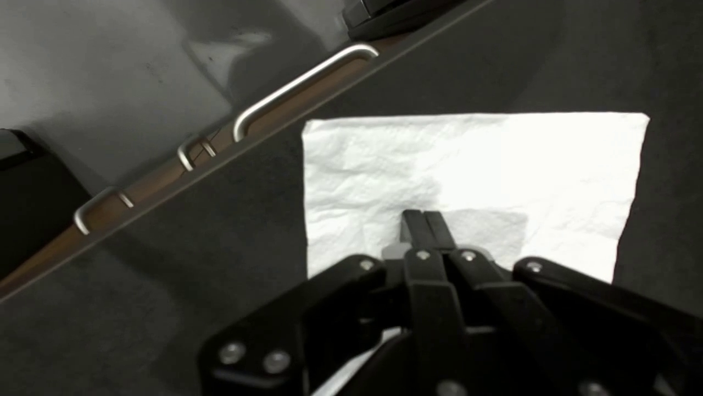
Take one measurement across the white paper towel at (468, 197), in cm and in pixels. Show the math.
Actual span ≈ 14.8 cm
Edges: (303, 197), (634, 197)
Span in the image = 634 − 303 = 331 px
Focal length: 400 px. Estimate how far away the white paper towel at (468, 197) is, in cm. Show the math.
Depth = focal length × actual span / span in the image = 400 × 14.8 / 331 = 17.9 cm
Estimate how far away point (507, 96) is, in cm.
16.1
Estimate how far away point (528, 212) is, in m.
0.175
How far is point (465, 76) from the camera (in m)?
0.156
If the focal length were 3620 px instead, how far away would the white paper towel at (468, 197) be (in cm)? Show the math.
Depth = focal length × actual span / span in the image = 3620 × 14.8 / 331 = 161.9 cm
